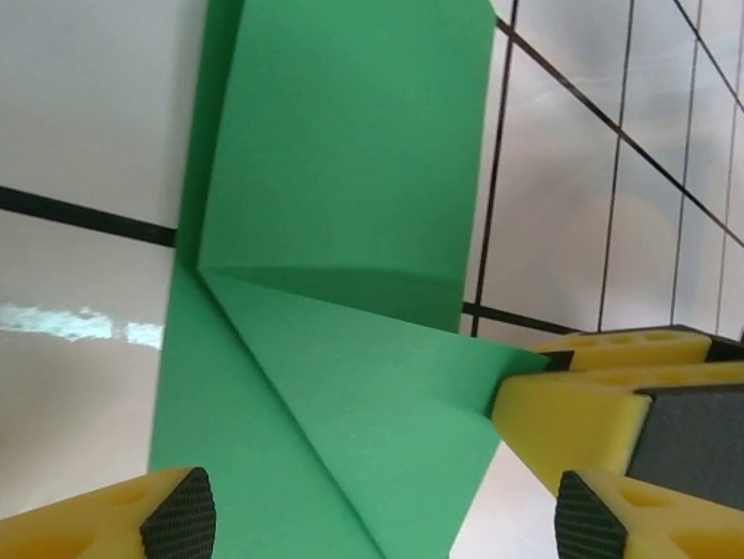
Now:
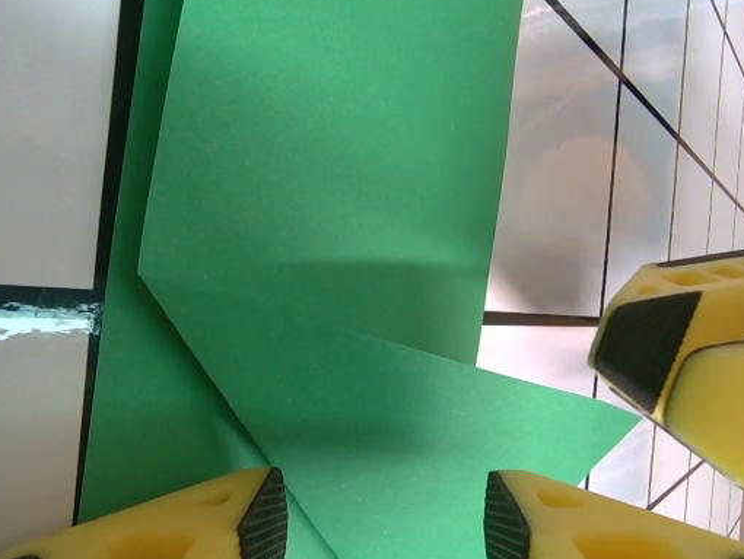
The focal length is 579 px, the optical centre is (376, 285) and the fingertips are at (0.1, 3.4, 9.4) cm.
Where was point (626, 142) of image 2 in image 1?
[645, 197]
